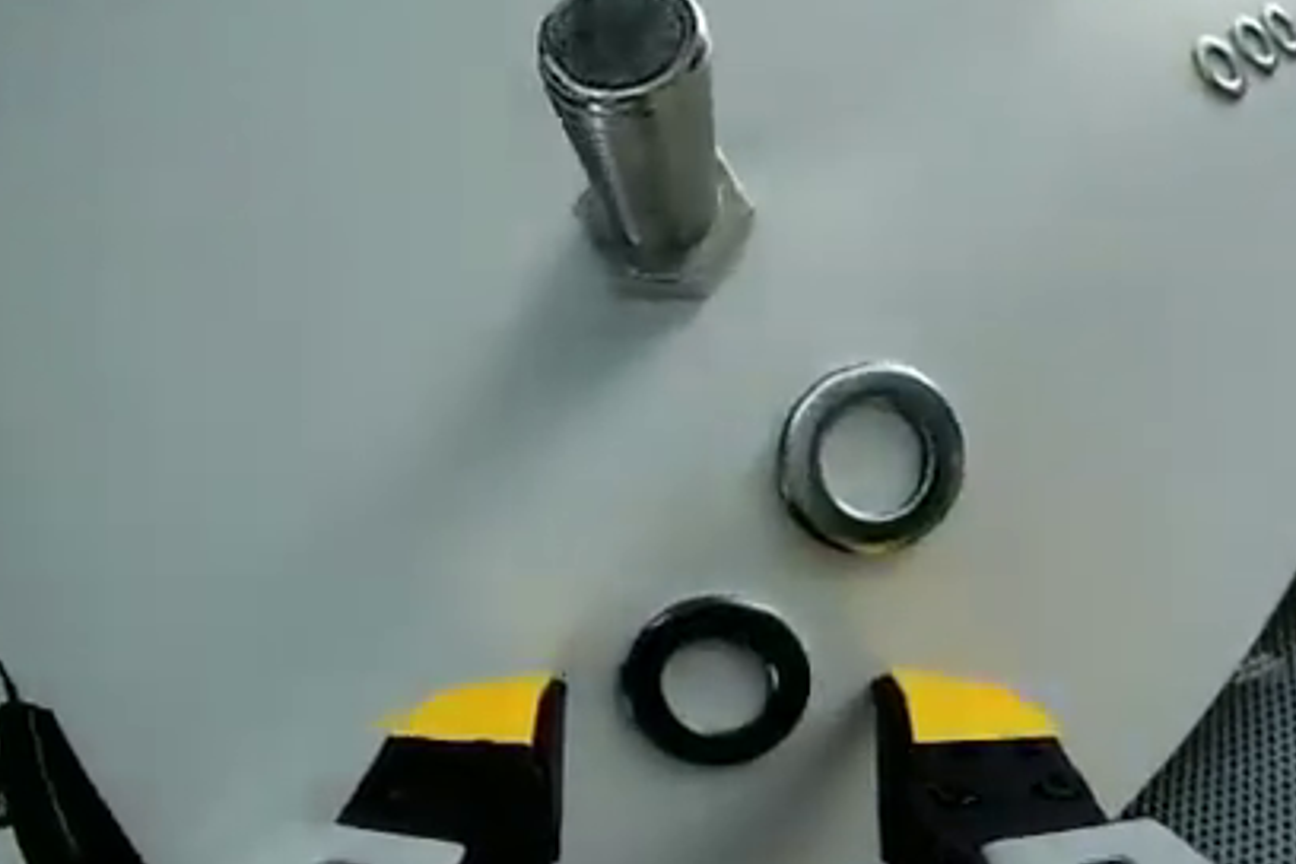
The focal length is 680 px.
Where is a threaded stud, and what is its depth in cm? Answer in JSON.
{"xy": [633, 135], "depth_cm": 7.7}
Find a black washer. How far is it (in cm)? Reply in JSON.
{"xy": [716, 681], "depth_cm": 12.4}
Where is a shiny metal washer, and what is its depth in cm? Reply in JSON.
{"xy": [871, 455], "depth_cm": 12.7}
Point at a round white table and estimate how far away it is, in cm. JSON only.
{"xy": [223, 214], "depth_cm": 13.4}
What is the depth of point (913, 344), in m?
0.129
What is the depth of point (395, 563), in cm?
12.7
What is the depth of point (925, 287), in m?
0.130
